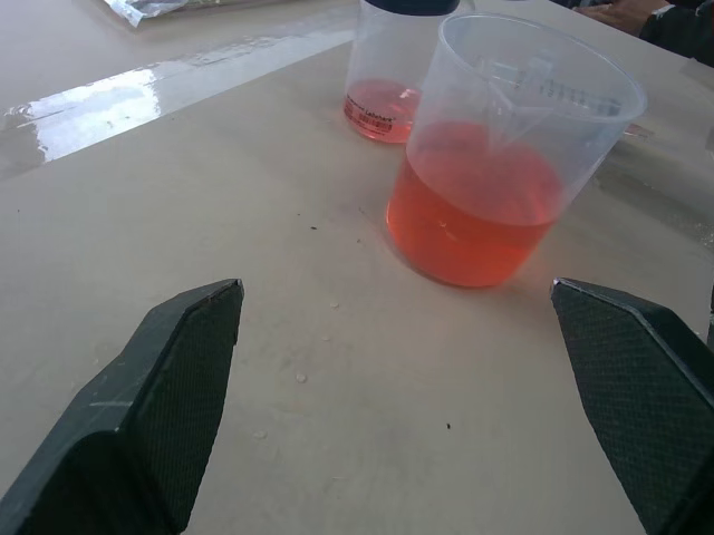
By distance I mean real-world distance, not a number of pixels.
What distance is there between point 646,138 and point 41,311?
47.5 centimetres

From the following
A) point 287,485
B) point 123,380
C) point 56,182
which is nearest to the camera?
point 123,380

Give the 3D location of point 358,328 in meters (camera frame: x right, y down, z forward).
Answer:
(0.000, 0.028, 0.201)

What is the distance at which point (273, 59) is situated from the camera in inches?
14.18

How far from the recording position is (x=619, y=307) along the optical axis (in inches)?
3.06

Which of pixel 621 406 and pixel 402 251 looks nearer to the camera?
pixel 621 406

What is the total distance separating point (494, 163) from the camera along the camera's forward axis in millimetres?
174

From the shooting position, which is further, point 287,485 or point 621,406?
point 287,485

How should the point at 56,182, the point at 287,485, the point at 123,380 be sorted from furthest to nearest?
the point at 56,182 → the point at 287,485 → the point at 123,380

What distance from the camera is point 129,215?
217 millimetres

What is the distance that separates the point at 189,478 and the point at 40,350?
13.4cm

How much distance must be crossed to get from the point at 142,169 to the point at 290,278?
11.0 cm

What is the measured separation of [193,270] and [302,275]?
51 mm

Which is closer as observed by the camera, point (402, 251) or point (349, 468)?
point (349, 468)

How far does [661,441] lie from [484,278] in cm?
16.3

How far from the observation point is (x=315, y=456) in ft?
0.518

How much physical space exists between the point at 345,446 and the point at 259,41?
1.139ft

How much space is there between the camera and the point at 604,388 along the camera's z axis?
79 mm

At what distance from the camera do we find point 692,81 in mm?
540

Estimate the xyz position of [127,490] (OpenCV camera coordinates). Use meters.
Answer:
(-0.031, 0.030, 0.057)

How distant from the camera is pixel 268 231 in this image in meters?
0.230

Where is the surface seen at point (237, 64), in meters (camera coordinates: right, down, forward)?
(-0.096, -0.160, 0.345)

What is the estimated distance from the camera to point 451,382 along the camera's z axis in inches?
7.48
